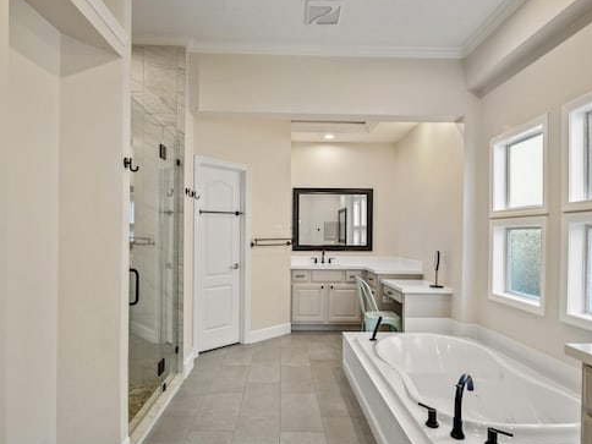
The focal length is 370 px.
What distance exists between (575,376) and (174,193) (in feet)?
10.1

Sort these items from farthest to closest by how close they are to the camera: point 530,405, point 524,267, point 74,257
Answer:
1. point 524,267
2. point 530,405
3. point 74,257

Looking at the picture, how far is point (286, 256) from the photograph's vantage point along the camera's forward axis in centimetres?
455

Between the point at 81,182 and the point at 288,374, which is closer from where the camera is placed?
the point at 81,182

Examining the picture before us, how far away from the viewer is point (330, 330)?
478 cm

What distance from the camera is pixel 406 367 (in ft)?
9.67

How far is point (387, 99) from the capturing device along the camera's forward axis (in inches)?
128

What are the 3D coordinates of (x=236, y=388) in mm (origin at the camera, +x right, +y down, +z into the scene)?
(-485, 1360, 2975)

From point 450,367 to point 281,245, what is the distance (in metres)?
2.30

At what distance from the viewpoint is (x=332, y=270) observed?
4751mm

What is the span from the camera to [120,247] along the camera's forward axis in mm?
1881

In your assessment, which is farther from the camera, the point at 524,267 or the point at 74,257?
the point at 524,267

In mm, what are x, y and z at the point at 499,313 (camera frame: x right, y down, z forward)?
(1638, 739, 2967)

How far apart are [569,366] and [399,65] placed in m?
2.58

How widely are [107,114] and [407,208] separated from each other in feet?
13.1

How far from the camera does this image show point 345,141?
5363 mm

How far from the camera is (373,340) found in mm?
3045

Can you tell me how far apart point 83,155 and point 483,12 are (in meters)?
2.84

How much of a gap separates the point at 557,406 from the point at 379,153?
399cm

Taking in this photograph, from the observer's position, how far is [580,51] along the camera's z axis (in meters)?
2.15

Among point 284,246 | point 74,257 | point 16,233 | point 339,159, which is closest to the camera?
point 16,233

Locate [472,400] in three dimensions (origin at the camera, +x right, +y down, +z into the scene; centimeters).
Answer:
(123, 124, 255)

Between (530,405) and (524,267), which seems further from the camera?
(524,267)
